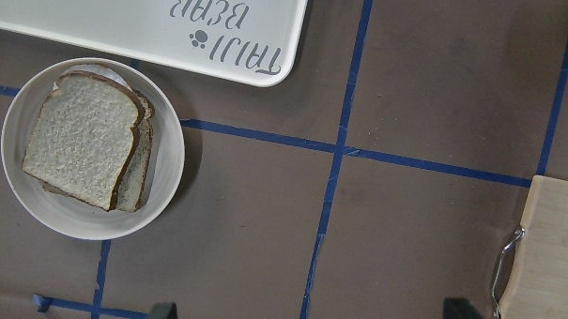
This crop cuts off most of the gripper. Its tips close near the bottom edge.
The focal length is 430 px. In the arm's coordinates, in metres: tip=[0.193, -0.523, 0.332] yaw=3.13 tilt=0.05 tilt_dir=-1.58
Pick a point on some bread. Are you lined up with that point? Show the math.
Bread: pixel (84, 139)
Spot straight below the gripper: (286, 191)
Error right in the image ≈ -0.213 m
Error up in the image ≈ 0.064 m
Image right, in the arm's axes = (cos(yaw), sin(yaw)) = (cos(3.13), sin(3.13)) = (-1.000, 0.012)
Image up, in the arm's axes = (-sin(yaw), cos(yaw)) = (-0.012, -1.000)
Move = error right × image right + error up × image up = -0.213 × (-1.000, 0.012) + 0.064 × (-0.012, -1.000) = (0.212, -0.067) m
Goal = tip + move = (0.193, -0.523) + (0.212, -0.067) = (0.405, -0.590) m
Length of the move = √(0.212² + (-0.067)²) = 0.222 m
Lined up (within 0.02 m)? 0.222 ≥ 0.02, so no
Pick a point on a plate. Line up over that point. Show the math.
Plate: pixel (71, 218)
Spot straight below the gripper: (286, 191)
Error right in the image ≈ -0.246 m
Error up in the image ≈ -0.027 m
Image right, in the arm's axes = (cos(yaw), sin(yaw)) = (cos(3.13), sin(3.13)) = (-1.000, 0.012)
Image up, in the arm's axes = (-sin(yaw), cos(yaw)) = (-0.012, -1.000)
Move = error right × image right + error up × image up = -0.246 × (-1.000, 0.012) + (-0.027) × (-0.012, -1.000) = (0.246, 0.024) m
Goal = tip + move = (0.193, -0.523) + (0.246, 0.024) = (0.439, -0.499) m
Length of the move = √(0.246² + 0.024²) = 0.247 m
Lined up before moving (within 0.02 m)? 0.247 ≥ 0.02, so no
